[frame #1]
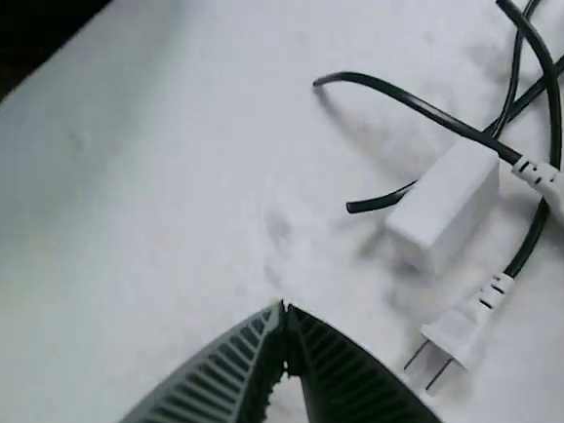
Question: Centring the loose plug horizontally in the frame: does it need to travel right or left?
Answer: left

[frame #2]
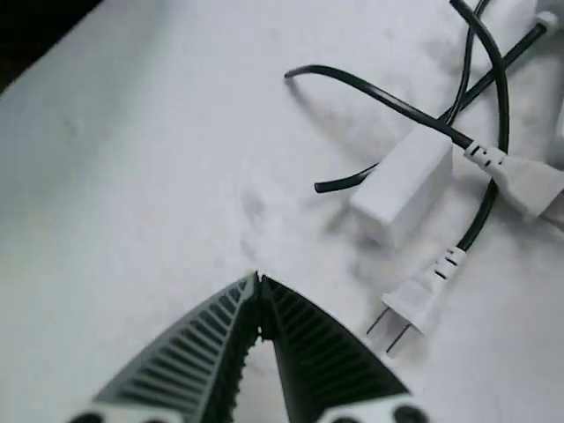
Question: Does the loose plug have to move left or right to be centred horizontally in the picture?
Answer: left

